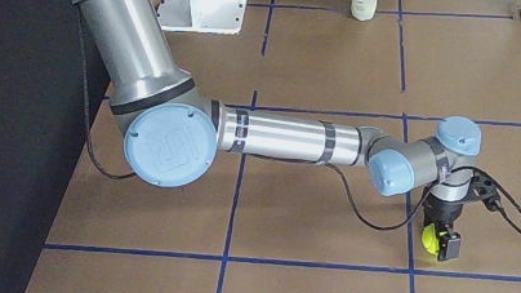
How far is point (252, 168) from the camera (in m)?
1.149
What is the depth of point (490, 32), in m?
1.417
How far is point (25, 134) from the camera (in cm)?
108.5
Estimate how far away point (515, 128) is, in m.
1.218
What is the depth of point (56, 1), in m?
1.157
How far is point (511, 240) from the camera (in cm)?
104.6
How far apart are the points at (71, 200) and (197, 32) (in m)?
0.585
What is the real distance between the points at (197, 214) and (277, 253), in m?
0.205
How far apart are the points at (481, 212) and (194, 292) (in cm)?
65.4
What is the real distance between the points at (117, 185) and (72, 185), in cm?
10.7
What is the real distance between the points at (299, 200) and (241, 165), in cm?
17.0
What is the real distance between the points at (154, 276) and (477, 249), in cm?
69.4
